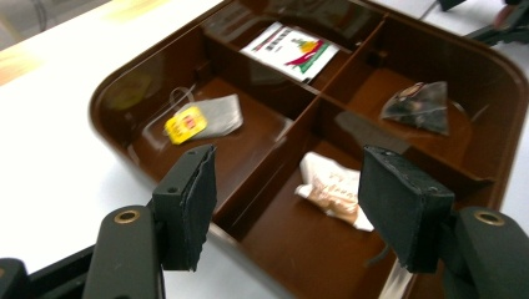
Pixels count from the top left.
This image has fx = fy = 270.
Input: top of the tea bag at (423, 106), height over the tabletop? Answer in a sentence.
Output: It reaches 3.5 cm.
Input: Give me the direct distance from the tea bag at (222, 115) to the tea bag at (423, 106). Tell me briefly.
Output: Estimated: 17.8 cm.
